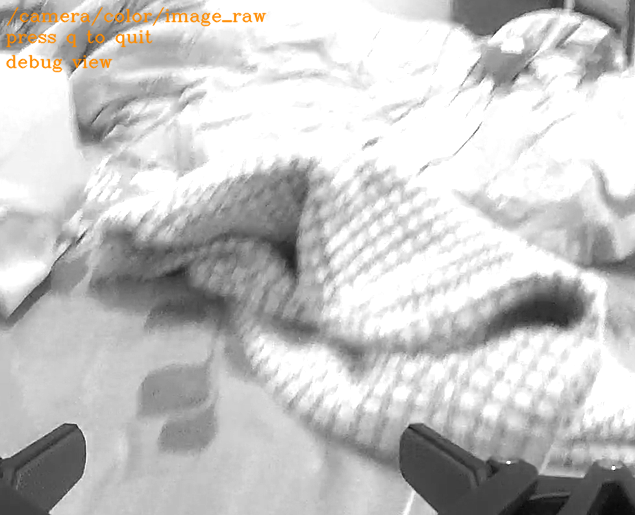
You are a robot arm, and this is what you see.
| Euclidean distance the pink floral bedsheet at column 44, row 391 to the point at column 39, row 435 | 0.040 meters |
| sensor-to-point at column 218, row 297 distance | 0.393 meters |
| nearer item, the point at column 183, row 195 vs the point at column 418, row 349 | the point at column 418, row 349 |
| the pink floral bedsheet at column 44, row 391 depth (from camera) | 0.253 meters |
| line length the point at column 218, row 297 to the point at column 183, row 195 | 0.100 meters |
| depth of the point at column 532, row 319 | 0.248 meters |
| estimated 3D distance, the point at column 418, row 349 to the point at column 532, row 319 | 0.067 meters |
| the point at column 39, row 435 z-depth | 0.220 meters |
